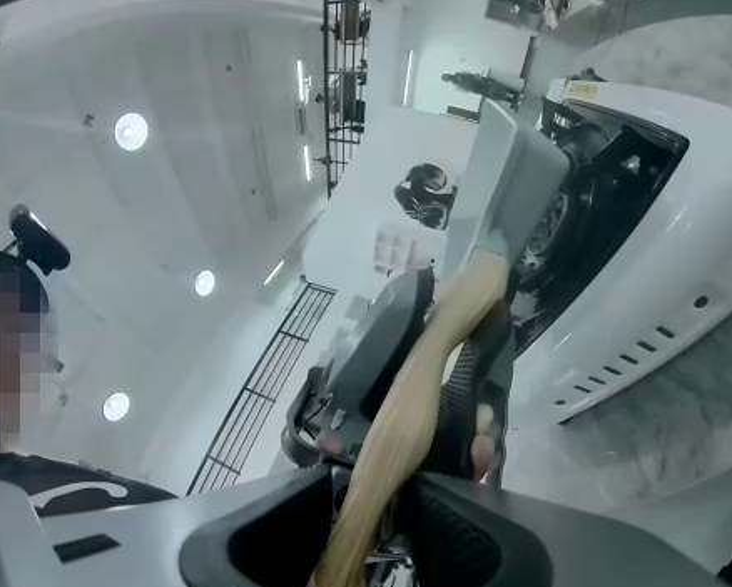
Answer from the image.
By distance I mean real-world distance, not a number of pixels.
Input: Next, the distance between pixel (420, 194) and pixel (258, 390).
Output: 4.1m
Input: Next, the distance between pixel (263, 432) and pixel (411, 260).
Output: 3.8m
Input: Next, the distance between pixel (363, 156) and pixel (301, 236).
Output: 2.9m
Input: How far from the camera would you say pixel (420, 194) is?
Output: 3.3m
